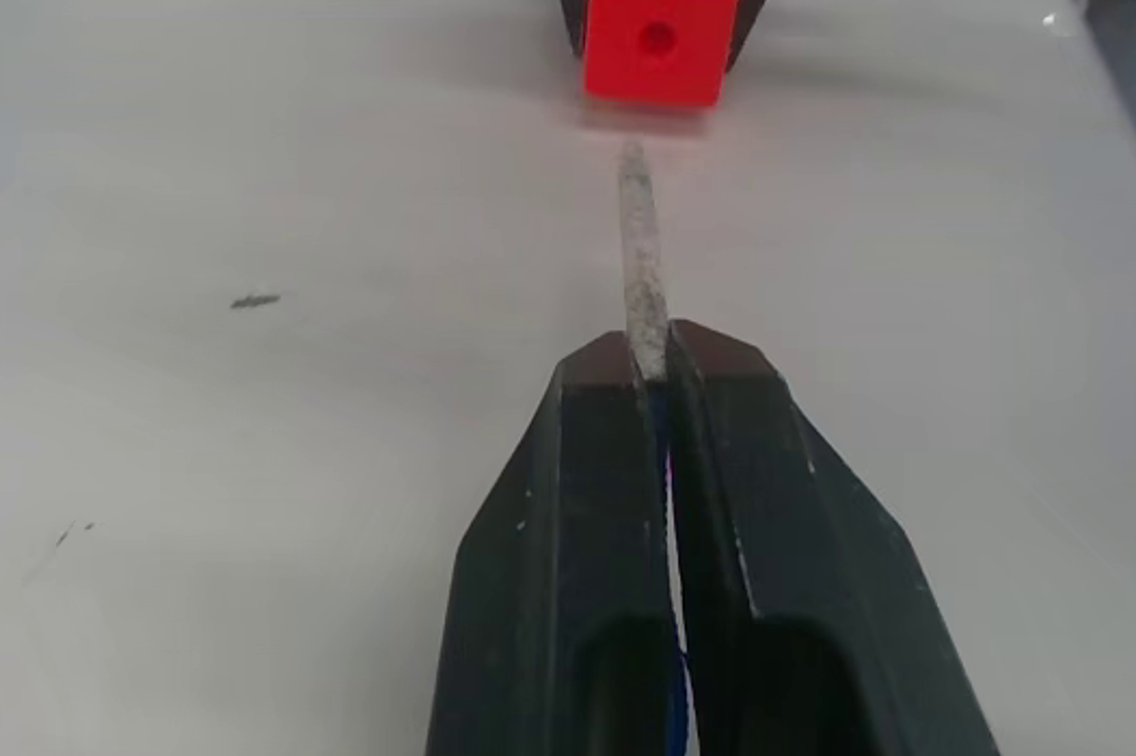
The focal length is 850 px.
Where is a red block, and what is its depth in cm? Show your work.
Position in the image: (659, 7)
Opposite edges: (589, 5), (733, 21)
Span in pixels = √((733 - 589)² + (21 - 5)²) = 145 px
Actual span ≈ 2.8 cm
Distance from the camera = focal length · actual span / span in pixels = 850 · 2.8 / 145 = 16.4 cm
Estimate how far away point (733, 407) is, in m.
0.074
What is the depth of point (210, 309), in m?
0.147
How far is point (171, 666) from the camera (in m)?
0.103
